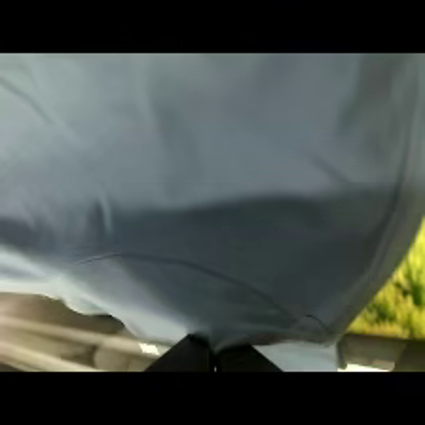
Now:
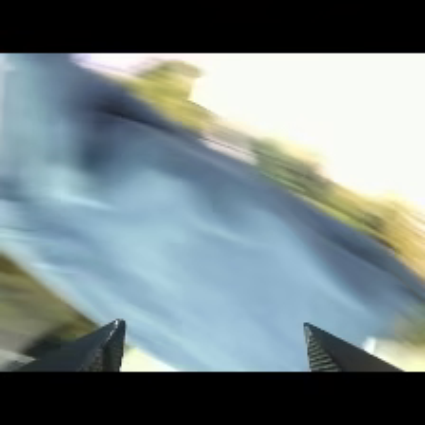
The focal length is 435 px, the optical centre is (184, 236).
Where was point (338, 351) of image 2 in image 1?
on the gripper
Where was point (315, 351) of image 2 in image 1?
on the gripper
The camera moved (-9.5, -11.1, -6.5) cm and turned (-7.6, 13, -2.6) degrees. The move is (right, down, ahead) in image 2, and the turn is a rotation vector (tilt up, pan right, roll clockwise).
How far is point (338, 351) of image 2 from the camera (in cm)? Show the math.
Same point in image 1: it moves with the camera, so can't triangulate
Depth by eye ≈ 15.6 cm
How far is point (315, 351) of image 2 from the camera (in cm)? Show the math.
Same point in image 1: it moves with the camera, so can't triangulate
Depth by eye ≈ 17.5 cm
